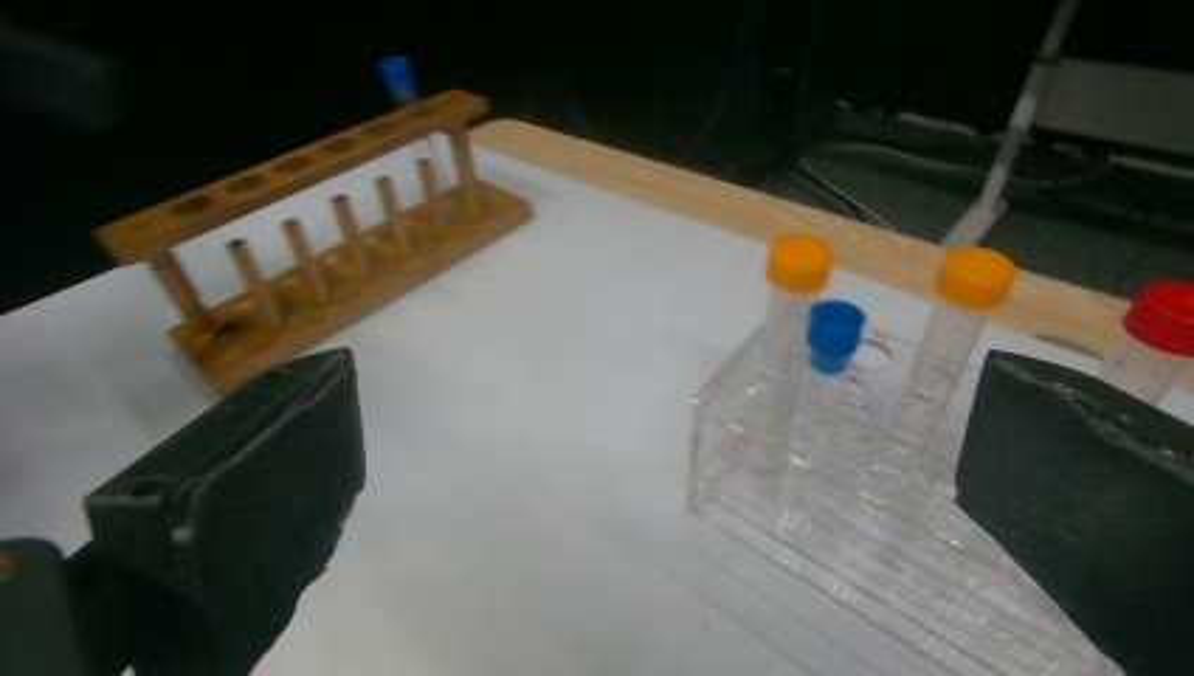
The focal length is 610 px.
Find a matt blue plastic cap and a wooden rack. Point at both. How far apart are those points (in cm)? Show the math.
Matt blue plastic cap: at (834, 316), depth ≈ 18.2 cm
Wooden rack: at (237, 336), depth ≈ 35.4 cm
Gap across the image ≈ 27.9 cm
Depth gap = 35.4 - 18.2 = 17.2 cm
Total distance = √(gap across the image² + depth gap²) = √(27.9² + 17.2²) = 32.8 cm
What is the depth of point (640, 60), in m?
1.507
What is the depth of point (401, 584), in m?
0.250
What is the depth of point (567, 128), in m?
1.607
